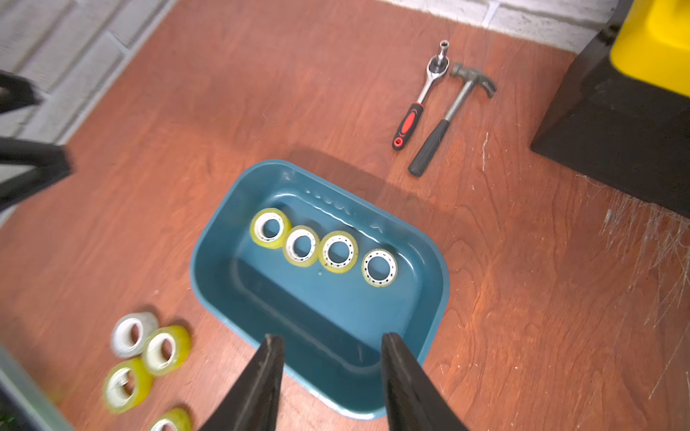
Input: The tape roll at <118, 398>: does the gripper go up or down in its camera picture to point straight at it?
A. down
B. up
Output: A. down
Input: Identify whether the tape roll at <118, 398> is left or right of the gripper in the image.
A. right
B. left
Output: B. left
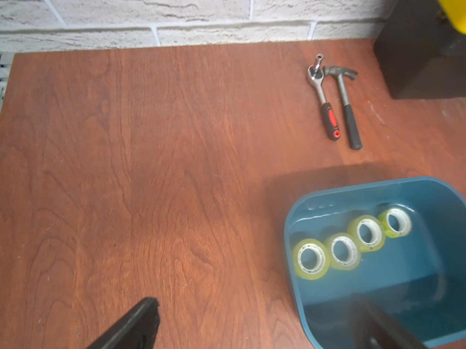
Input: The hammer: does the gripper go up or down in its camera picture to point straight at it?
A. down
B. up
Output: B. up
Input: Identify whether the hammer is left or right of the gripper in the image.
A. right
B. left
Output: A. right
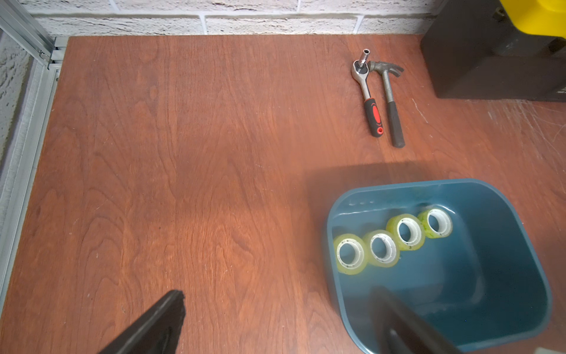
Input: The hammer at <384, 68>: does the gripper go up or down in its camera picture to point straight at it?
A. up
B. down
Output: A. up
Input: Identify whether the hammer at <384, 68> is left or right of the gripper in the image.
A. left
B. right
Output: B. right
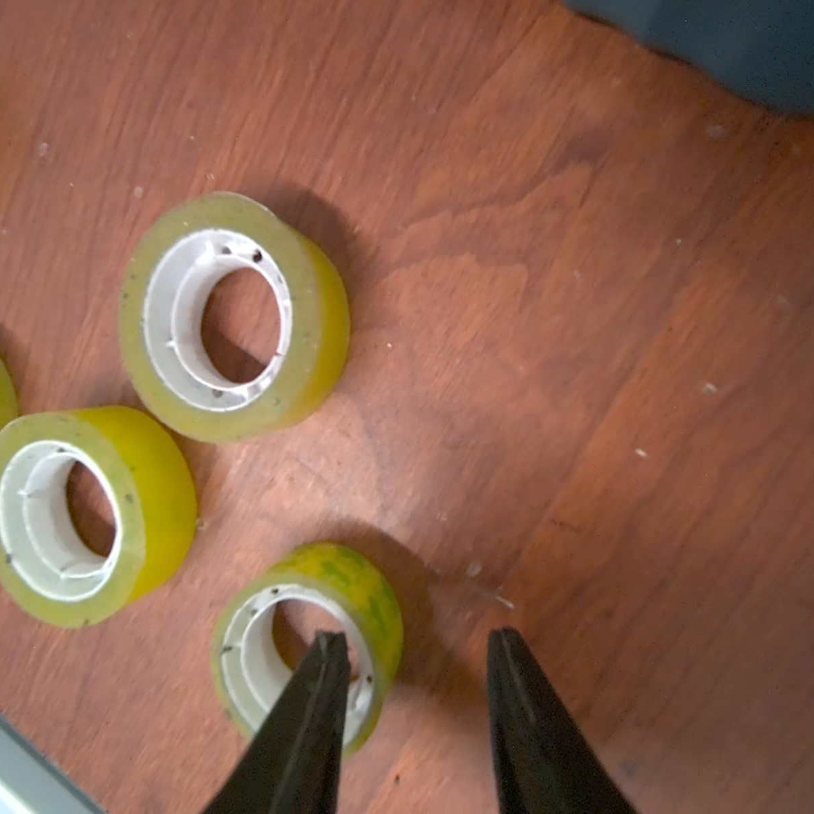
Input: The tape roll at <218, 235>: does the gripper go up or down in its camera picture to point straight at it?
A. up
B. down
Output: A. up
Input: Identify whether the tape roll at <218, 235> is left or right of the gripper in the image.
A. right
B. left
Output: B. left
